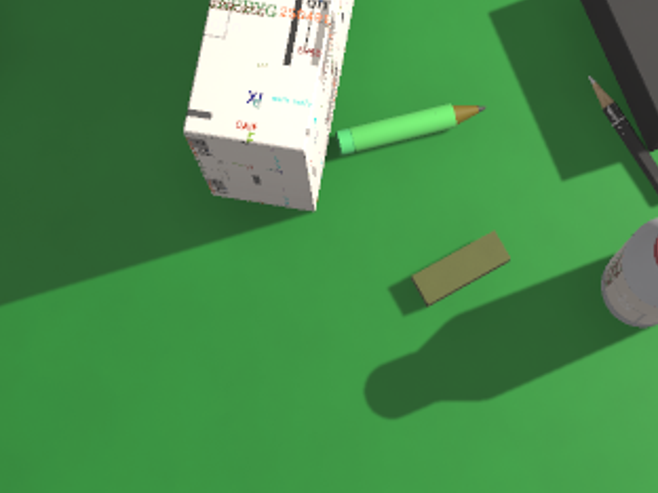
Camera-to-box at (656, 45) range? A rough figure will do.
90 cm.
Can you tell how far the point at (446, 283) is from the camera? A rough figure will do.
92 cm.
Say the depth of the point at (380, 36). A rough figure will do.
96 cm.
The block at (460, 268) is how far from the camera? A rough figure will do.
92 cm.
